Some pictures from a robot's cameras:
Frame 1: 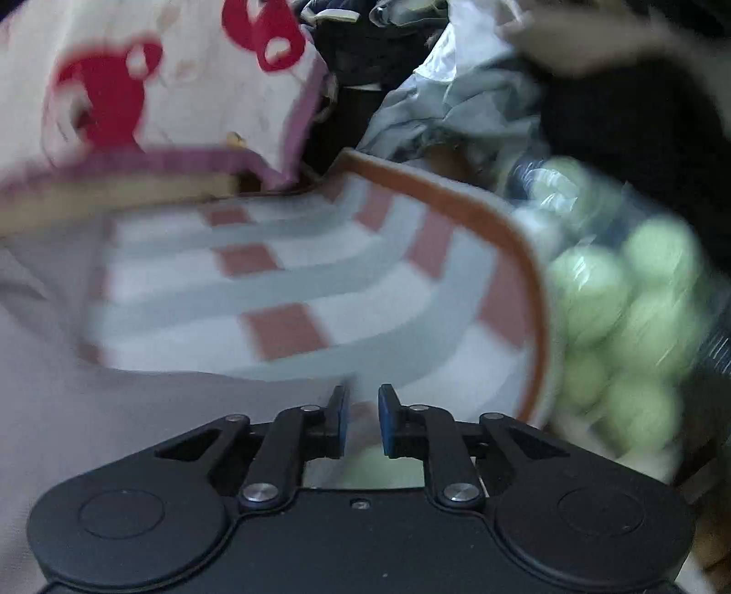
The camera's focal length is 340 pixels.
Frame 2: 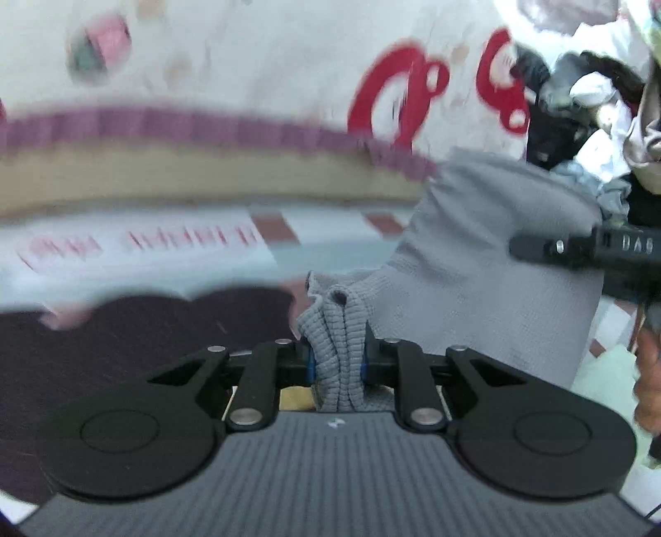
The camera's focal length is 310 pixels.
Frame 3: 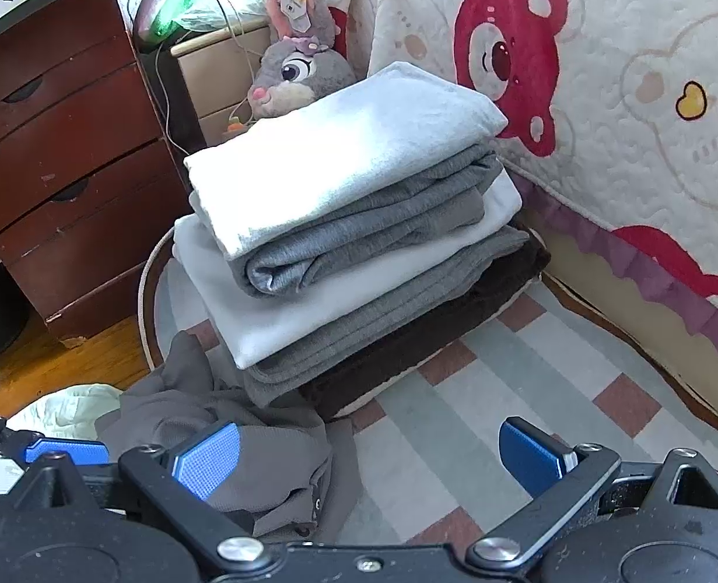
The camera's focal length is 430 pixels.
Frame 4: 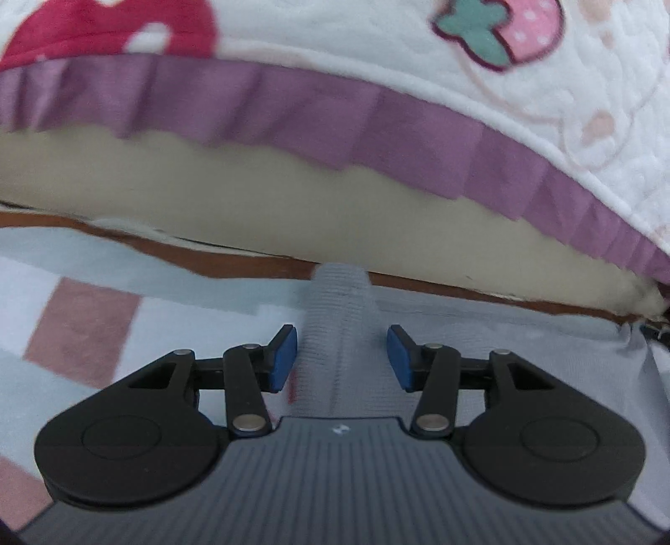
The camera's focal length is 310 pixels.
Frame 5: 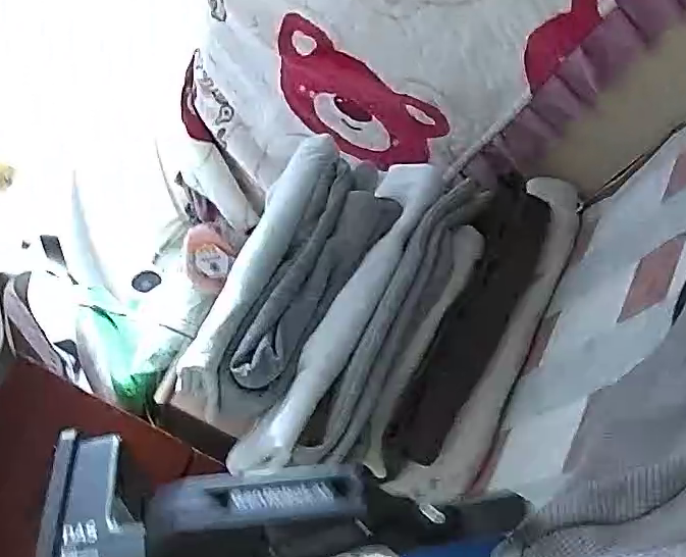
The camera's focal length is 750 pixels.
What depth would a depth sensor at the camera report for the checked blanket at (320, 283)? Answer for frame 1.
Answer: It's 0.379 m away.
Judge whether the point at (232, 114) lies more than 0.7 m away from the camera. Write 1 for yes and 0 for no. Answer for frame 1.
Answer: 0
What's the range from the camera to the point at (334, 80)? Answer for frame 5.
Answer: Depth: 0.872 m.
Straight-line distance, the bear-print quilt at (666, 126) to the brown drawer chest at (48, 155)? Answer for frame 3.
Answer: About 0.760 m.
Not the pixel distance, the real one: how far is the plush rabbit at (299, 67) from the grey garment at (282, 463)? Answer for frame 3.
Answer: It comes to 0.659 m.
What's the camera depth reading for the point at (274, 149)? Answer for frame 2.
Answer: Roughly 0.401 m.
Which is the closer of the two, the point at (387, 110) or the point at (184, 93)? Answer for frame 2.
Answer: The point at (184, 93), it seems.
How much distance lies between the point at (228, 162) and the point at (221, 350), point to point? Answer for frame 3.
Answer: Around 0.320 m, point to point.
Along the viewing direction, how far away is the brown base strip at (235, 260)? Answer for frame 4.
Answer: The brown base strip at (235, 260) sits about 0.197 m away.
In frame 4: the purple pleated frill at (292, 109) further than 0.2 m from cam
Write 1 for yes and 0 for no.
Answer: 0
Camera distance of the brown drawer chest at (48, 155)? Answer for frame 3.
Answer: That's 0.482 m.
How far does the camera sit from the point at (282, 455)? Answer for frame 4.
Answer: I'd estimate 0.053 m.
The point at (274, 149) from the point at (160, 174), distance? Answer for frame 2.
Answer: Straight line: 0.159 m.
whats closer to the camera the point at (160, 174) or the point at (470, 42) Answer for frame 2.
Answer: The closer one is the point at (160, 174).
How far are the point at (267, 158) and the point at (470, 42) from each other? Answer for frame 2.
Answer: approx 0.438 m
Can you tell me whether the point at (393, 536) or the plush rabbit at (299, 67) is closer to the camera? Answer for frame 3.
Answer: The closer one is the point at (393, 536).
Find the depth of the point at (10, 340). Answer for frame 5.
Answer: The point at (10, 340) sits about 0.888 m away.
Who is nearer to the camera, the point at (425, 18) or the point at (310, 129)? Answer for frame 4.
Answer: The point at (425, 18) is closest.
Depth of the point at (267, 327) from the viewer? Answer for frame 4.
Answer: Roughly 0.172 m.
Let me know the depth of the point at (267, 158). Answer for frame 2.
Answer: Looks like 0.405 m.
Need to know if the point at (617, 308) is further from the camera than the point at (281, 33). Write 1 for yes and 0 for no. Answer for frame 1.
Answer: 0
